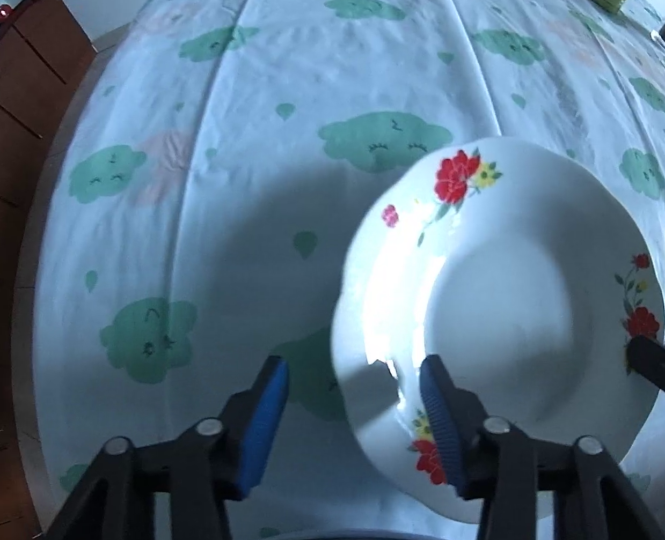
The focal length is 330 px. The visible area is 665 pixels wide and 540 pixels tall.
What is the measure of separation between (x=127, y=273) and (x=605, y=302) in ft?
0.866

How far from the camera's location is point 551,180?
13.6 centimetres

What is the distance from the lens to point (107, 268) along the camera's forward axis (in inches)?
6.37

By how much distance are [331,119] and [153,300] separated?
0.458 feet

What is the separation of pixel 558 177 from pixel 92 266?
26.9 cm

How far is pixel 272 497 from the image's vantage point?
0.129 metres

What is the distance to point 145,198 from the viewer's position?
6.70 inches

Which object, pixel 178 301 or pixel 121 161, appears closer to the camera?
pixel 178 301

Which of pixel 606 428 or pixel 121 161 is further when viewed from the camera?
pixel 121 161

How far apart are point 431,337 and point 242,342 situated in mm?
88

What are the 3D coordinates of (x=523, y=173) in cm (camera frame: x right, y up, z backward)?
(9.3, 4.9, -13.7)

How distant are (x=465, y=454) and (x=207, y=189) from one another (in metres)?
0.169

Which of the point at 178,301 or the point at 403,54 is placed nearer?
the point at 178,301

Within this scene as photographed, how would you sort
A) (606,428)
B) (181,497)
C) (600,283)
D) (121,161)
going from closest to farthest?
(181,497) < (606,428) < (600,283) < (121,161)

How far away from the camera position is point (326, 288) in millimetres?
151

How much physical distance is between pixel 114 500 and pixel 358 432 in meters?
0.086

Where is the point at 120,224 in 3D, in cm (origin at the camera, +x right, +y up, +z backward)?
(-12.8, 2.8, -16.8)

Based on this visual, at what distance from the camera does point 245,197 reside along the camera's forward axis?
16.5 cm

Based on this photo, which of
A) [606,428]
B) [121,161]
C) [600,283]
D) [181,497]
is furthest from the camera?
[121,161]

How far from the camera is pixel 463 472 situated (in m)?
0.062

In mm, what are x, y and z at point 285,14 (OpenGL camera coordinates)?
(-42, 208, -206)

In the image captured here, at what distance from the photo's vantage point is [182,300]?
15.4 centimetres

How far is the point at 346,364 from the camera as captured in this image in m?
0.116
